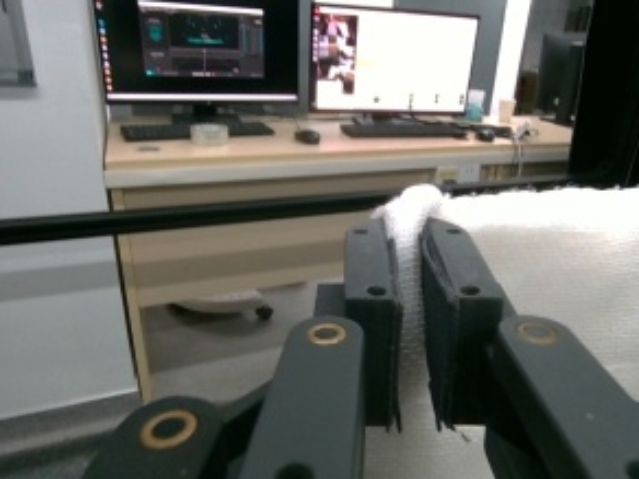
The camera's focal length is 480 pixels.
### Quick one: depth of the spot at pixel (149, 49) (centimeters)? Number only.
143.8

